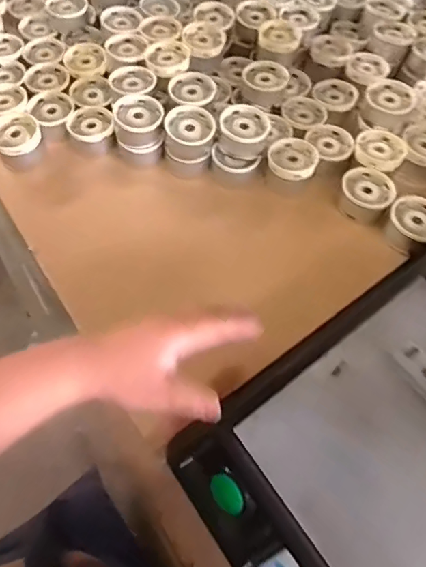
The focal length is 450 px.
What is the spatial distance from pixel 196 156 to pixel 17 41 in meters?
0.398

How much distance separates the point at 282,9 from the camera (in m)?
0.732

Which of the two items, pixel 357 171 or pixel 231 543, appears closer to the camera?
pixel 231 543

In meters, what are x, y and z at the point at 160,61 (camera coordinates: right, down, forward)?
(-0.079, -0.335, 0.635)

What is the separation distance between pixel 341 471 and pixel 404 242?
0.314 metres

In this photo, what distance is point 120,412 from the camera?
0.492 m

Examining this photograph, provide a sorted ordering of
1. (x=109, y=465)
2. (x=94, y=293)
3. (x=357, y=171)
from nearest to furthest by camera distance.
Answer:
1. (x=109, y=465)
2. (x=94, y=293)
3. (x=357, y=171)

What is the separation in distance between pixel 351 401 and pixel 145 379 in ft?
0.628

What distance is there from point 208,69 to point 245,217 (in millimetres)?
289

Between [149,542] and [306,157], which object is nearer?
[149,542]

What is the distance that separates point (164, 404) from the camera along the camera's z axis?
15.11 inches

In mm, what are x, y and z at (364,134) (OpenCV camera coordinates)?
(223, -222, 652)

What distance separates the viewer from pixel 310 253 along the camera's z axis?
603 mm

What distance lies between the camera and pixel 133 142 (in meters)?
0.608

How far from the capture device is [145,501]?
0.471 meters

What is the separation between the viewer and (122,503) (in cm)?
47.6

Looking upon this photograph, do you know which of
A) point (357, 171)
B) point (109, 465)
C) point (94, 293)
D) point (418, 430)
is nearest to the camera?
point (418, 430)

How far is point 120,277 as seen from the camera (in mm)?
566

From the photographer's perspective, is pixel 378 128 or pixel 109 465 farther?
pixel 378 128

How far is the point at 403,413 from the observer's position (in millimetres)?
427

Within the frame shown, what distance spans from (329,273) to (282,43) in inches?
14.72

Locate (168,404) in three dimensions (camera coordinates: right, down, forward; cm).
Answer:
(-3.7, 9.6, 38.4)

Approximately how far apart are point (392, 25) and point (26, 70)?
2.059 feet
